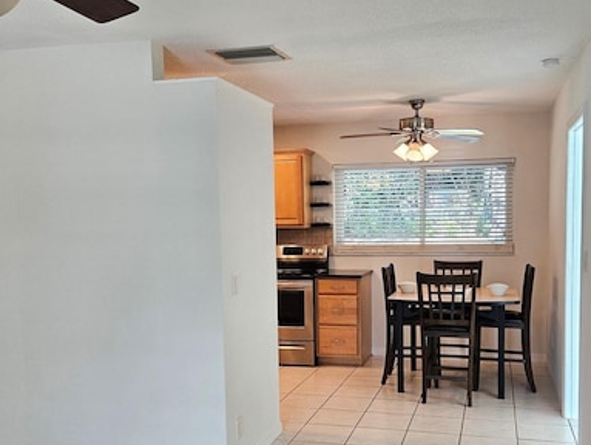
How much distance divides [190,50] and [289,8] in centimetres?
95

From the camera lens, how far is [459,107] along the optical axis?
559cm

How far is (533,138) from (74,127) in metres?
4.20

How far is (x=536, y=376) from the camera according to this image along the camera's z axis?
537 cm

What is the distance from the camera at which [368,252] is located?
20.8ft

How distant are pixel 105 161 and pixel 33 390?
1.43 metres

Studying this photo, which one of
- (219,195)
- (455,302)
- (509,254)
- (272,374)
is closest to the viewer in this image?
(219,195)

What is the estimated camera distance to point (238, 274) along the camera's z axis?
3509 millimetres

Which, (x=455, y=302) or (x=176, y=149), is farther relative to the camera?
(x=455, y=302)

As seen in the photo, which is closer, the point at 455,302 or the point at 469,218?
the point at 455,302

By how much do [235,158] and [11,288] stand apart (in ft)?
5.04

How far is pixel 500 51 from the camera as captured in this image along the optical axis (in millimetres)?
3622

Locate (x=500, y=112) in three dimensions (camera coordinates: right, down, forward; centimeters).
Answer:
(194, -103, 584)

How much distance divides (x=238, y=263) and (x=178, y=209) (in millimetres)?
460

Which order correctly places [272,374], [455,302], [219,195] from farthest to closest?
[455,302], [272,374], [219,195]

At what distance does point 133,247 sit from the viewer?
11.3 ft

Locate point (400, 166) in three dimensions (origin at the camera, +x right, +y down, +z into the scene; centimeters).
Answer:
(107, -56, 626)

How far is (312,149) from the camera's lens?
6477 millimetres

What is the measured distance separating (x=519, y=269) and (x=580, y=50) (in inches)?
110

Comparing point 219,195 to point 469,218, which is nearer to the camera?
point 219,195

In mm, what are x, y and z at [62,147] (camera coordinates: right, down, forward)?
(-1304, -413, 3538)

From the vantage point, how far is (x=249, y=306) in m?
3.67

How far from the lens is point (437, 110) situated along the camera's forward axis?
5.80 meters
